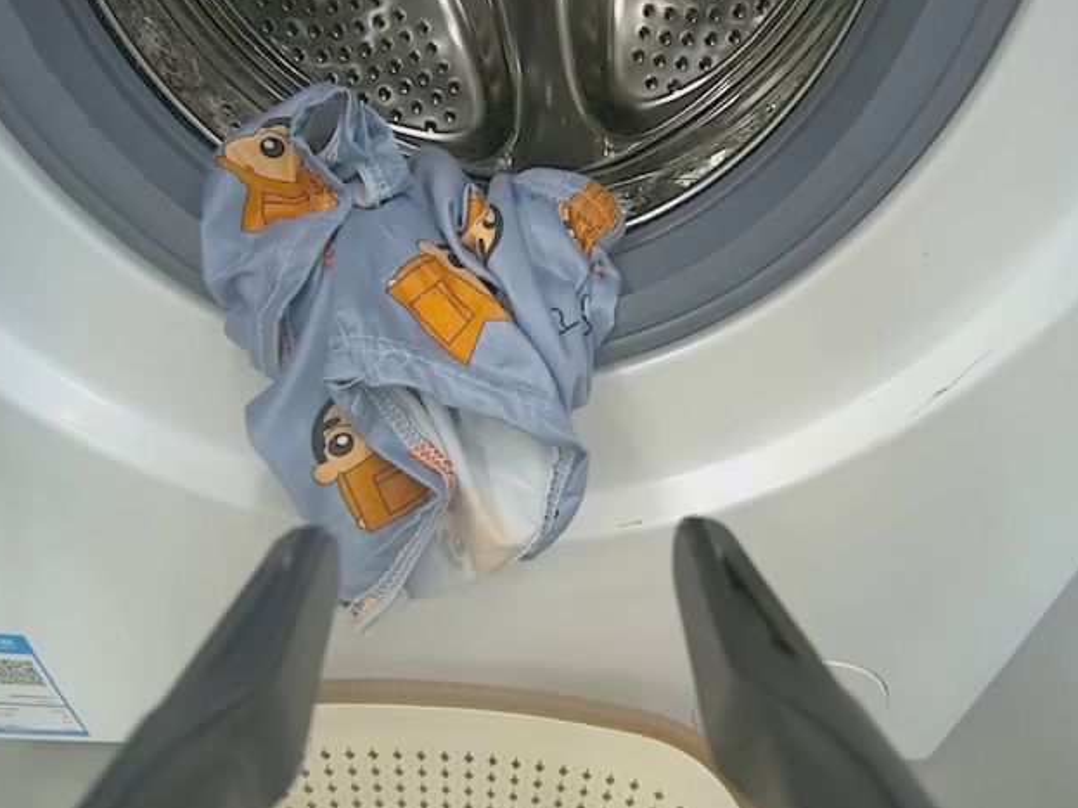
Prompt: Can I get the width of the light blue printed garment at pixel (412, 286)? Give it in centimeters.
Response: 14 cm

